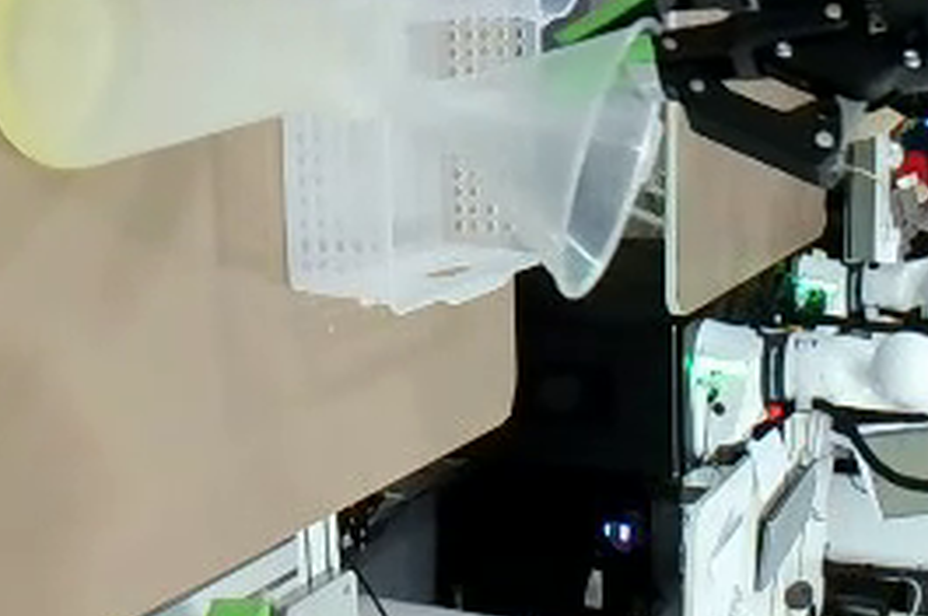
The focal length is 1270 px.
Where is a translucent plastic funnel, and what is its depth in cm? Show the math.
Location: (555, 127)
Edge pixels: (495, 199), (646, 68)
Apparent span = √((646 − 495)² + (199 − 68)²) = 200 px
Real span ≈ 7.2 cm
Distance from the camera = focal length × real span ÷ apparent span = 1270 × 7.2 ÷ 200 = 45.7 cm
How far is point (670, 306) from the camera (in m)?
1.89
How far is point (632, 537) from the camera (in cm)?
284.5
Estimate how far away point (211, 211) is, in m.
0.63
